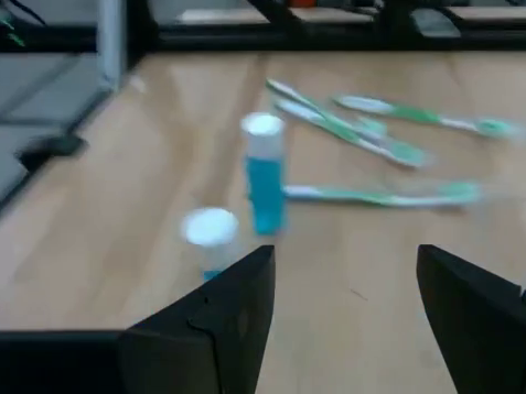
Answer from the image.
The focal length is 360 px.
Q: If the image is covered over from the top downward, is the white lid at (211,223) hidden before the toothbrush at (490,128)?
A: no
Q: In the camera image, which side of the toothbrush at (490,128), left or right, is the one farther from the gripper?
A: right
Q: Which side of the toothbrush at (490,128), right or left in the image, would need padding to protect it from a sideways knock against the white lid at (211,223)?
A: left
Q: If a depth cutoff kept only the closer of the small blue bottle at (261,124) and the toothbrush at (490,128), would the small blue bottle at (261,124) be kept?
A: yes
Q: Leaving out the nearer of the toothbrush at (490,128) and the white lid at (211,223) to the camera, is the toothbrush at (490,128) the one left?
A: yes
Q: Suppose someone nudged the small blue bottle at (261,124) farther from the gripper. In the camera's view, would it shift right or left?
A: left
